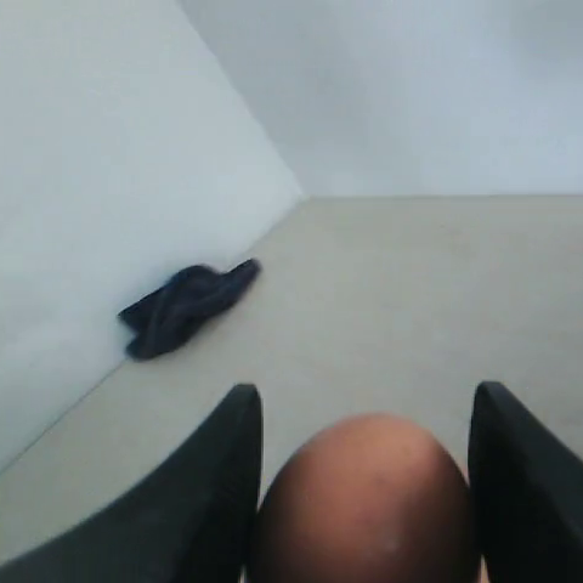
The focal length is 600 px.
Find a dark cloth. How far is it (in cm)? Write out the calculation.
Position in the image: (185, 306)
Opposite edges: (128, 344), (252, 258)
Size in the image = √((252 - 128)² + (344 - 258)²) = 151 px
Real size ≈ 20.2 cm
Depth = focal length × real size / size in the image = 600 × 20.2 / 151 = 80.3 cm
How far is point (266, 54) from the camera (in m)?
0.743
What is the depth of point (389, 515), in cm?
7.9
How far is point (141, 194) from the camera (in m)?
0.798
